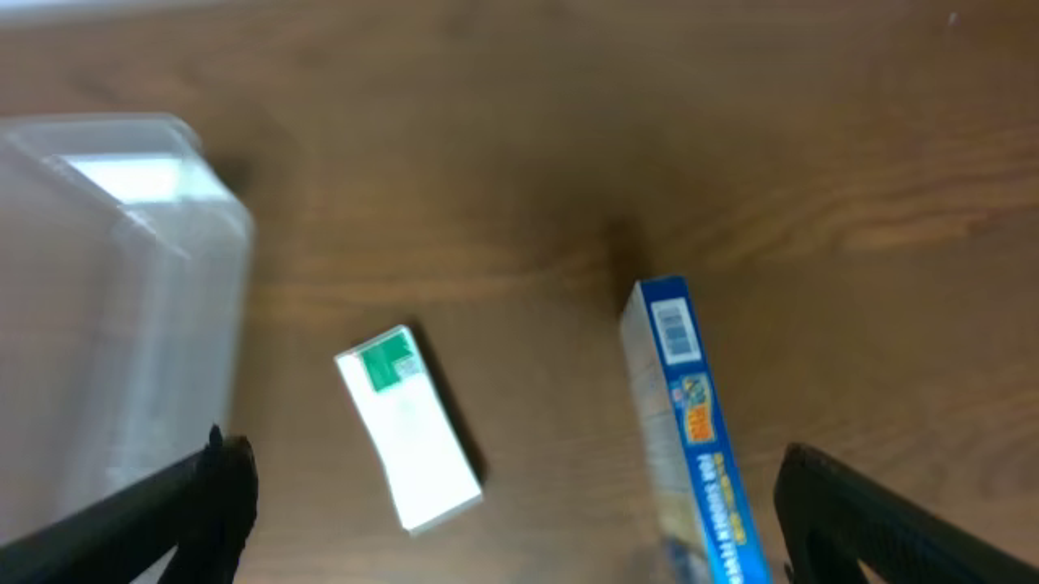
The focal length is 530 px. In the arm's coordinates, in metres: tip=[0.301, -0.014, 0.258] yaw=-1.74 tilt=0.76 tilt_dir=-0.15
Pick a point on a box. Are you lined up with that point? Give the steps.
Box: pixel (711, 544)
Spot straight below the gripper: (525, 473)
Gap right in the image ≈ 0.088 m
Gap up in the image ≈ -0.031 m
Image right, in the arm's axes = (cos(yaw), sin(yaw)) = (cos(-1.74), sin(-1.74)) = (-0.168, -0.986)
Image up, in the arm's axes = (-sin(yaw), cos(yaw)) = (0.986, -0.168)
Move = gap right * image right + gap up * image up = 0.088 * (-0.168, -0.986) + (-0.031) * (0.986, -0.168) = (-0.045, -0.082) m
Goal = tip + move = (0.301, -0.014) + (-0.045, -0.082) = (0.256, -0.096) m
Length of the move = sqrt((-0.045)^2 + (-0.082)^2) = 0.094 m
Lined up (within 0.02 m)? 0.094 >= 0.02, so no
